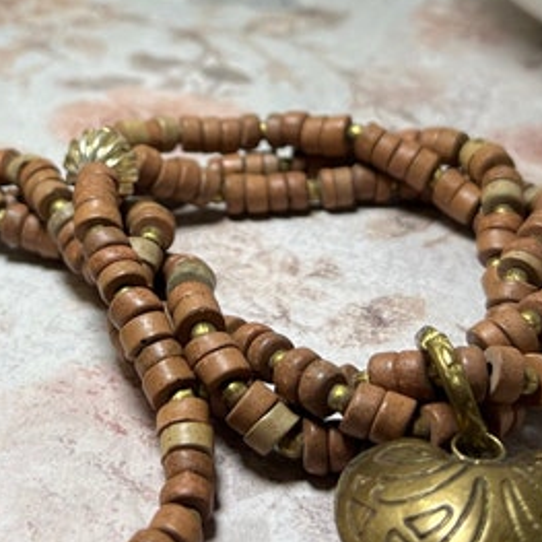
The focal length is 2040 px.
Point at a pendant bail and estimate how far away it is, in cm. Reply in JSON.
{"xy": [458, 398], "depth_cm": 31.3}
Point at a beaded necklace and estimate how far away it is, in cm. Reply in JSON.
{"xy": [223, 369], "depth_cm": 32.3}
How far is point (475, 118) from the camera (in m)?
0.428
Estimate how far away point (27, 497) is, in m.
0.321
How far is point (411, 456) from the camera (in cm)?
30.5
